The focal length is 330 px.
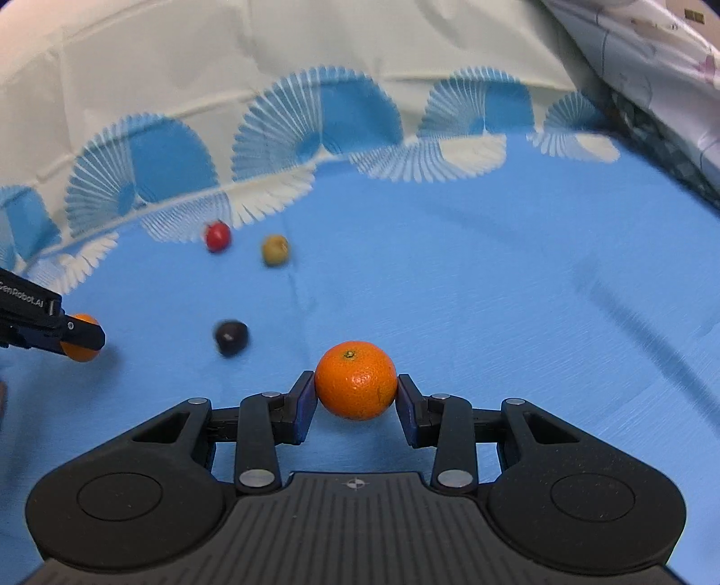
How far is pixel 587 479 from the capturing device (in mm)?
48

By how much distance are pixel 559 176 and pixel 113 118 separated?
0.647m

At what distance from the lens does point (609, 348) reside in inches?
7.15

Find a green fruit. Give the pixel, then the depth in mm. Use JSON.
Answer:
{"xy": [275, 250], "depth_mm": 289}

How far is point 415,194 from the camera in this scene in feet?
1.202

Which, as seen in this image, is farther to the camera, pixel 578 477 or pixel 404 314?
pixel 404 314

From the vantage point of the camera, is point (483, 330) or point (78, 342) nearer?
point (78, 342)

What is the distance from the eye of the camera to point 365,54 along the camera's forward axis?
40.6 cm

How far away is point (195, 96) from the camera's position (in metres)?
0.378

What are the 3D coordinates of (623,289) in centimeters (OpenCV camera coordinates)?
(22.3, -1.0, 21.7)

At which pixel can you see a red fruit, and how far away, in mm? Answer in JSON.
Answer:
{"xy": [217, 236], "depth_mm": 322}

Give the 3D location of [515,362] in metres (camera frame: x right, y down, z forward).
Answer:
(0.098, 0.038, 0.190)

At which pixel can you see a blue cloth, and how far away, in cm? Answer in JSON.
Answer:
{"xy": [494, 270], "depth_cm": 25.6}

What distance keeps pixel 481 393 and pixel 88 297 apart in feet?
1.356

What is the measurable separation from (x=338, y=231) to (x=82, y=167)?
1.397 ft

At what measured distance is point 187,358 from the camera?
8.96 inches

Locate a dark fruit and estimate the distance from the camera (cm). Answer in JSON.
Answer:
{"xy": [231, 336], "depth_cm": 22.6}

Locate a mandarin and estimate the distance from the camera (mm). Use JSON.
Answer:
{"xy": [355, 387], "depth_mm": 123}

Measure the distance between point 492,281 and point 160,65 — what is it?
516 mm

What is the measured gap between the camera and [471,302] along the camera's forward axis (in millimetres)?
234

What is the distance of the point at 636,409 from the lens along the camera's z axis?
0.475 feet

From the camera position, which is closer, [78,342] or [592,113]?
[78,342]
